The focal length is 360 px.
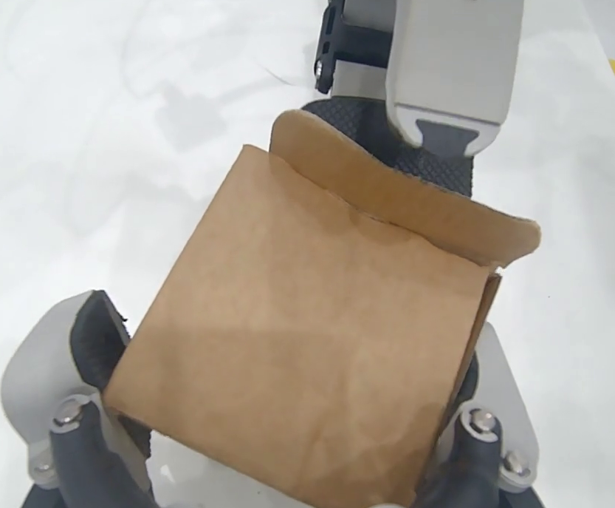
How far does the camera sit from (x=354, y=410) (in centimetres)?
8.3

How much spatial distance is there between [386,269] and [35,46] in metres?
0.28

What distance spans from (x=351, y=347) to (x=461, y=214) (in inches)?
1.69

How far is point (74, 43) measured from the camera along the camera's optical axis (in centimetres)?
23.5

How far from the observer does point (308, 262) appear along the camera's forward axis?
3.68 inches

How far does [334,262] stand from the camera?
0.310 feet

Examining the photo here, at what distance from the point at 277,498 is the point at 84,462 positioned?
0.10 m

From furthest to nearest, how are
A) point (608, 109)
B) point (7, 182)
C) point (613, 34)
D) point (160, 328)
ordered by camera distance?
point (613, 34), point (608, 109), point (7, 182), point (160, 328)

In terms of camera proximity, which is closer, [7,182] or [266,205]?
[266,205]

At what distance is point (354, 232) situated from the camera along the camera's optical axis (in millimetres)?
98

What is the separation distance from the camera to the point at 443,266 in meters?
0.10

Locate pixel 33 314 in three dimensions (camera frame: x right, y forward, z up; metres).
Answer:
(-0.127, 0.152, -0.027)

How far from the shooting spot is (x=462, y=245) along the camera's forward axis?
0.10m

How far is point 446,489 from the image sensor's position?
0.06 m

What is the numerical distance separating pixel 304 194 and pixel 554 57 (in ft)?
1.16

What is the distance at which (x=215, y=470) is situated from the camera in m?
0.14

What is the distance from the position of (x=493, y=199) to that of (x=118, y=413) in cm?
24.2

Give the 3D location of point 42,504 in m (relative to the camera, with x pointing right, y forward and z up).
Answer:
(-0.059, 0.065, -0.054)

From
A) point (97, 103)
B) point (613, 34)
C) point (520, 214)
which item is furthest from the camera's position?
point (613, 34)

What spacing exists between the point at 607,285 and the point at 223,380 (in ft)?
0.84

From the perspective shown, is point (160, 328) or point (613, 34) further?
point (613, 34)

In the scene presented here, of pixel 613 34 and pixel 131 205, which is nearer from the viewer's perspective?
pixel 131 205

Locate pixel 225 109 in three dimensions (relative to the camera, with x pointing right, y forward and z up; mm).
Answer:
(-51, 229, 89)
